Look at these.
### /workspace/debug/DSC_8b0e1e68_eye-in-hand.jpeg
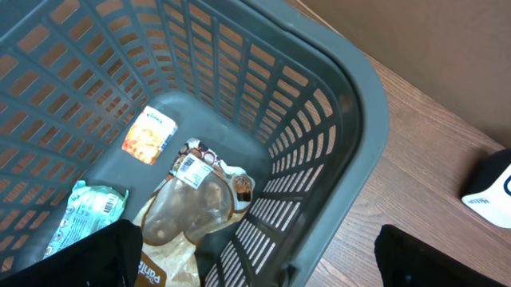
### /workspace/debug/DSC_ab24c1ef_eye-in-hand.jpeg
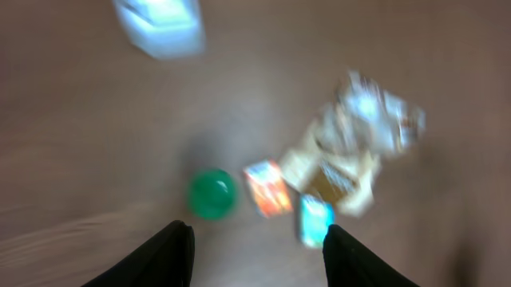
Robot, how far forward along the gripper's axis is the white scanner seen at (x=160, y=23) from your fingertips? 0.331 m
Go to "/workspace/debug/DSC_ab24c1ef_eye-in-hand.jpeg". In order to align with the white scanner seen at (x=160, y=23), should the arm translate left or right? left
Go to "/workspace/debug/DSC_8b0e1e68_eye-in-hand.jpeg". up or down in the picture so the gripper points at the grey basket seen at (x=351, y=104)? up
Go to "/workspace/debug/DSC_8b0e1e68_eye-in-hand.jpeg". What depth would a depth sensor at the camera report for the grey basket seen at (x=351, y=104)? 0.191 m
